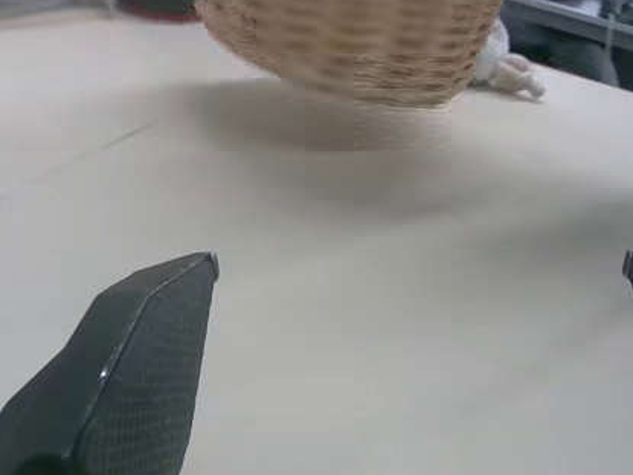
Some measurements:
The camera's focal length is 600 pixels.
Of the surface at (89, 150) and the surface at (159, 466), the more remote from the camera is the surface at (89, 150).
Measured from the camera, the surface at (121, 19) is 20.6 in away.
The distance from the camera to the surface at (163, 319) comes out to 3.1 in.
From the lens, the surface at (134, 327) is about 2.8 in away.
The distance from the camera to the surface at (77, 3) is 21.2 in.
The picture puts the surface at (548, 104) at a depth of 21.9 in.
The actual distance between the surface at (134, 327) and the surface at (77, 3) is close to 21.7 in.
